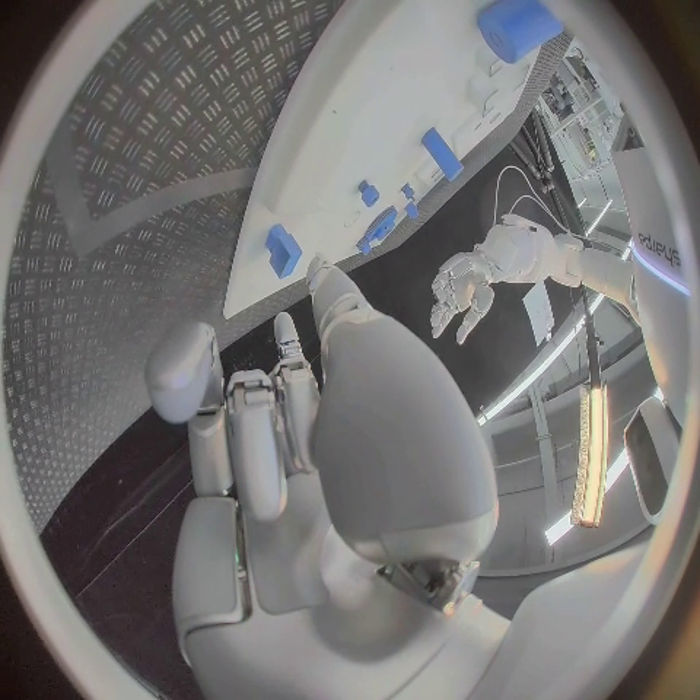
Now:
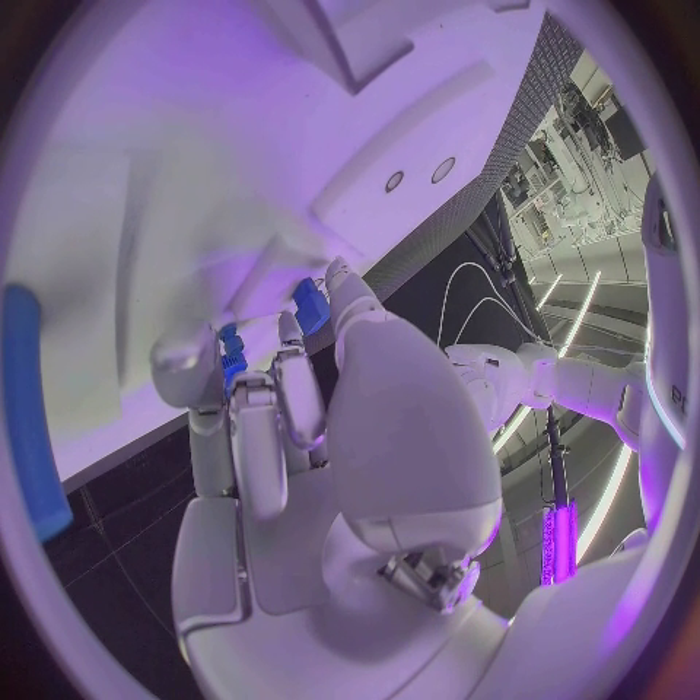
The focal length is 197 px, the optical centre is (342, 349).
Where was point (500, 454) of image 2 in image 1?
[545, 378]
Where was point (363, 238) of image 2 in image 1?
[459, 146]
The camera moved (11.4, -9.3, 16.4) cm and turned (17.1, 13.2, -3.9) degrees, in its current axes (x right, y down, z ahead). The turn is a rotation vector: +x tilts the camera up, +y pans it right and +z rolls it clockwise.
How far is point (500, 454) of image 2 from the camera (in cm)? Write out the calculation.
Same point in image 1: (545, 378)
Lens distortion: too large to triangulate
Depth by eye ≈ 250.6 cm
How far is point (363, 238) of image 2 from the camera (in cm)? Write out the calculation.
Same point in image 1: (459, 146)
Lens distortion: too large to triangulate
Depth by eye ≈ 13.4 cm
